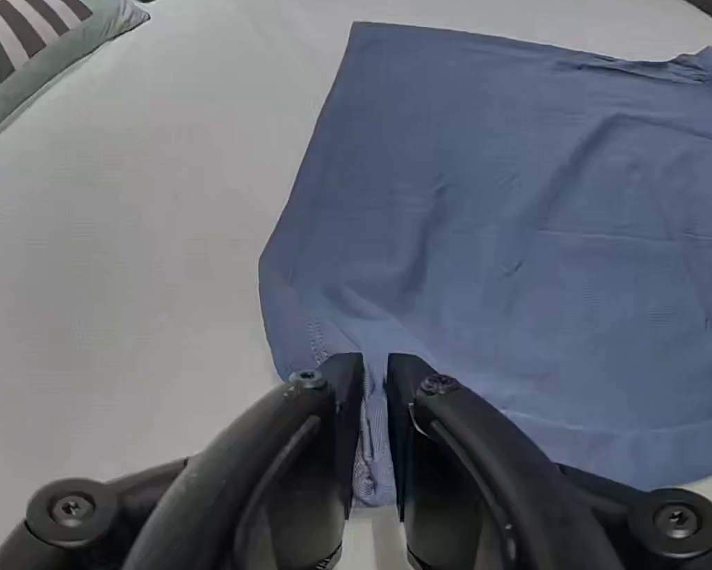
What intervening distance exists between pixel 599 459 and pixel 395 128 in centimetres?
25.9

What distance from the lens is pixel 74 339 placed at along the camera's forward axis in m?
0.190

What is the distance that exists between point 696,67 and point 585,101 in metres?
0.302

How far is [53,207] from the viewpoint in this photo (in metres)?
0.248

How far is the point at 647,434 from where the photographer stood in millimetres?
148

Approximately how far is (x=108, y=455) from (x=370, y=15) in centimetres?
54.3

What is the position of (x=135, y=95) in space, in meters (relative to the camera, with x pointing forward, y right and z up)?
(0.338, -0.235, 0.183)

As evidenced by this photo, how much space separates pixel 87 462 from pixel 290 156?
23.2 cm

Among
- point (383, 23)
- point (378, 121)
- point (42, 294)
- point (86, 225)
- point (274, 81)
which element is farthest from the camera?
point (383, 23)

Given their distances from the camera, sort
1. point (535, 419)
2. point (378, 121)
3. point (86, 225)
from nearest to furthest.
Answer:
point (535, 419) → point (86, 225) → point (378, 121)

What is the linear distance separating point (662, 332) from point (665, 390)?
3.6 cm

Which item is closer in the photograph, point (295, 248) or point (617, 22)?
point (295, 248)

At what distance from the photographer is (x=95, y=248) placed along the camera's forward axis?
0.741 ft

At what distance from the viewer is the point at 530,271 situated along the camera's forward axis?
0.672ft

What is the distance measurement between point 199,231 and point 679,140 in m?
0.403

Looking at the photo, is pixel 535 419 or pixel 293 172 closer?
pixel 535 419

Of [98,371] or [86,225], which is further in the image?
[86,225]

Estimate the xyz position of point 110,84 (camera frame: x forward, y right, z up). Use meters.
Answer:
(0.357, -0.288, 0.210)

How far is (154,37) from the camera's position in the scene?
435mm

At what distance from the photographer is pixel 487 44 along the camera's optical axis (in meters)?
0.381

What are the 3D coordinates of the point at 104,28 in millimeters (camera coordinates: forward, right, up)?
(410, -375, 340)

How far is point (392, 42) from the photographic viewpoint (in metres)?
0.384

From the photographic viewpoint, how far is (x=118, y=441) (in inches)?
6.38
